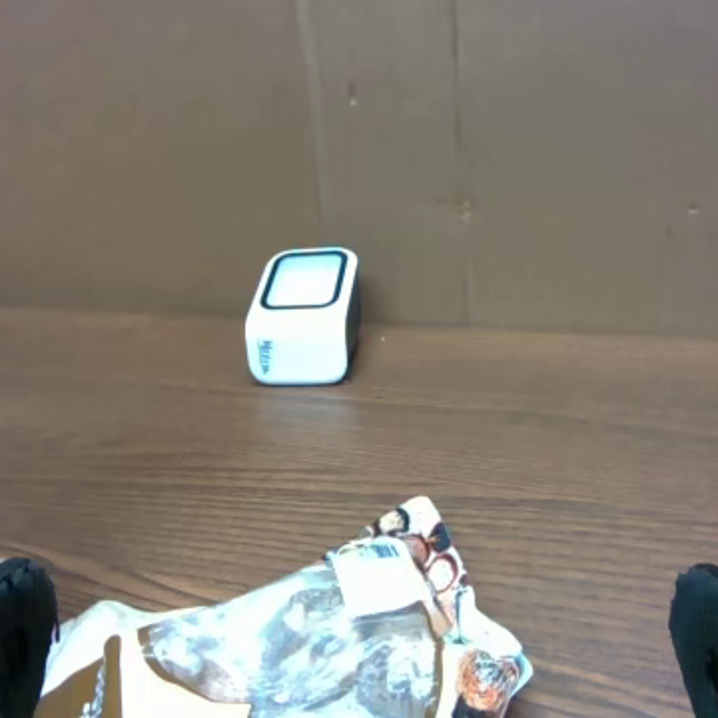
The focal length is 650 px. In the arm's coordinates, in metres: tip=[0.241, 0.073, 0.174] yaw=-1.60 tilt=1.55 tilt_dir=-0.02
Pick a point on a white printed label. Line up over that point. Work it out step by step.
White printed label: pixel (379, 577)
Going straight down, the gripper lands: below the picture
Gap right in the picture ≈ -0.012 m
Gap up in the picture ≈ 0.163 m
Picture right, in the arm's axes = (cos(yaw), sin(yaw)) = (cos(-1.60), sin(-1.60)) = (-0.029, -1.000)
Picture up, in the arm's axes = (-sin(yaw), cos(yaw)) = (1.000, -0.029)
Move = gap right * picture right + gap up * picture up = -0.012 * (-0.029, -1.000) + 0.163 * (1.000, -0.029) = (0.163, 0.007) m
Goal = tip + move = (0.241, 0.073) + (0.163, 0.007) = (0.404, 0.080) m
Length of the move = sqrt(0.163^2 + 0.007^2) = 0.163 m
Lined up to begin with (within 0.02 m)? 0.163 >= 0.02, so no
